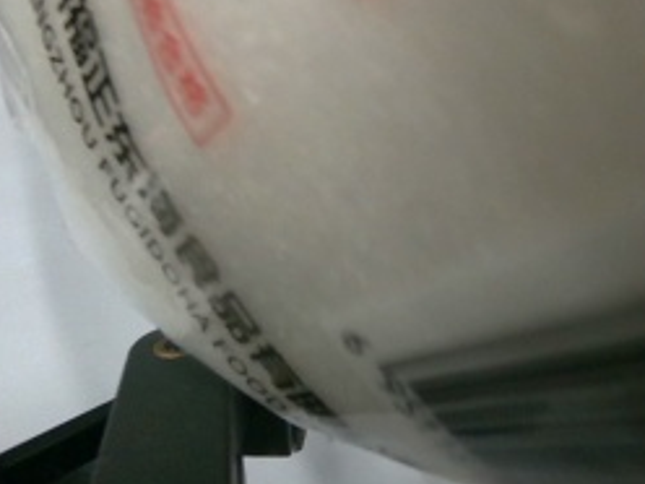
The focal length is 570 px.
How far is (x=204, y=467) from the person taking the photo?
0.065 metres

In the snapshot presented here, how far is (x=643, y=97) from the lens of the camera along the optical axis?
35 mm

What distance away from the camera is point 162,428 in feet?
0.231

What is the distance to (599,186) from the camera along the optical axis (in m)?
0.038

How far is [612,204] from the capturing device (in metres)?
0.038

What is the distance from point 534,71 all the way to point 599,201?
0.011 m

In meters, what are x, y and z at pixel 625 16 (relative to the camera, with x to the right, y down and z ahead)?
(0.020, -0.015, 0.034)

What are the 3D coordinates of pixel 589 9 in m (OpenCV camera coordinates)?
(0.018, -0.016, 0.035)

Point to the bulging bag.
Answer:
[503,167]

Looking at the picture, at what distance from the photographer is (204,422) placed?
72mm

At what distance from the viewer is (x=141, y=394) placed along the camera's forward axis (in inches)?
2.97

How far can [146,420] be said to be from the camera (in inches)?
2.82
